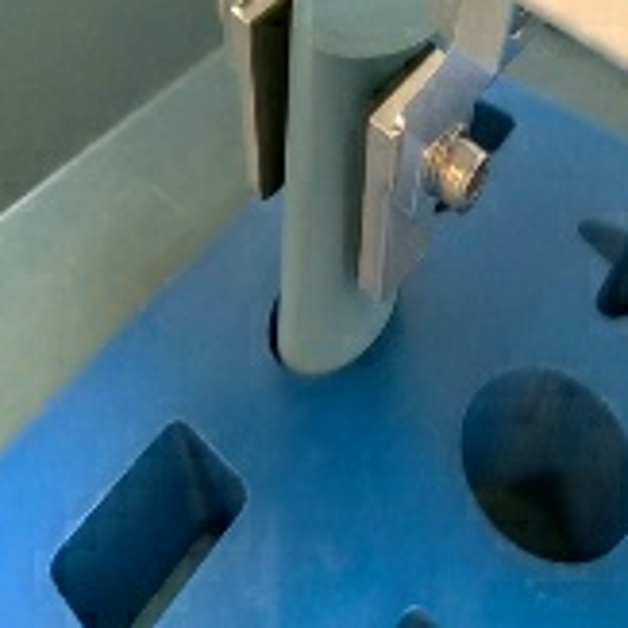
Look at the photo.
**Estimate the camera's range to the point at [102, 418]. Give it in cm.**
15.9 cm

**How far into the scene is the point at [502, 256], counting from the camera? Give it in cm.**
18.5 cm

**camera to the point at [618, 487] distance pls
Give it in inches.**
6.1 in

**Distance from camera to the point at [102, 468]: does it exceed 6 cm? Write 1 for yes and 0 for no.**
1

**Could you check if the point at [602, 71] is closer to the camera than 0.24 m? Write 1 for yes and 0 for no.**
0

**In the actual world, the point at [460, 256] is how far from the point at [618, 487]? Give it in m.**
0.065 m

